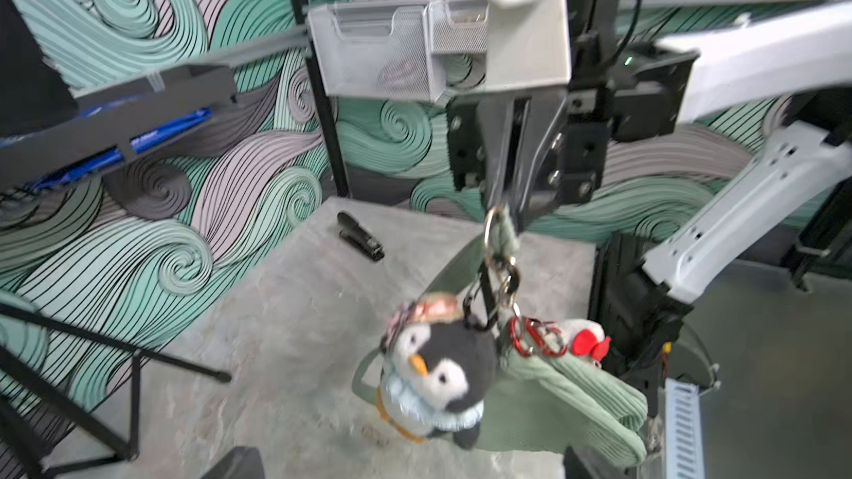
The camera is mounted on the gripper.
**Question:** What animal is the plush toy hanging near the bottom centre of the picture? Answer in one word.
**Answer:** Penguin

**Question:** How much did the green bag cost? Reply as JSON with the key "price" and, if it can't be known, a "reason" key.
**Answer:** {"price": null, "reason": "The photo doesn't show what the bag cost."}

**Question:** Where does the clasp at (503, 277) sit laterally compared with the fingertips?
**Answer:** Right: 4.8 cm

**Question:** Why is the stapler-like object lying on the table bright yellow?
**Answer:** It isn't yellow; it's black.

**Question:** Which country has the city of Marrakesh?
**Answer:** Morocco

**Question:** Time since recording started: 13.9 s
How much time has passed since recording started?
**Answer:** 13.9 seconds have passed since recording started.

